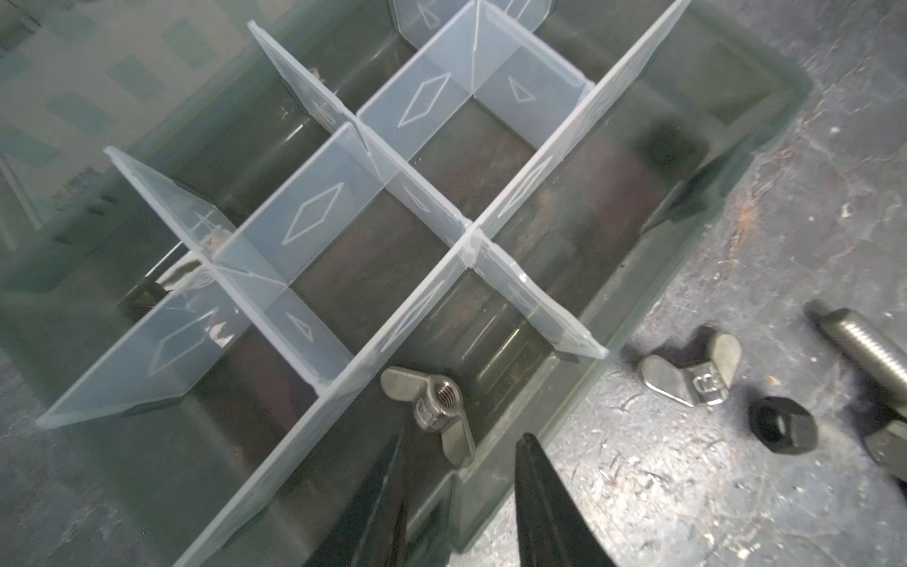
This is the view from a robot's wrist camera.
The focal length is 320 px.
[request] I need the black hex nut at pixel 785,431 lined up with the gripper without moving the gripper. Should I move it left or right, as it appears in the image?
[reply] left
[request] For a robot that picked up the black hex nut at pixel 785,431, which way would it carry it to reach the silver wing nut at pixel 431,412, left or right in the frame?
[reply] left
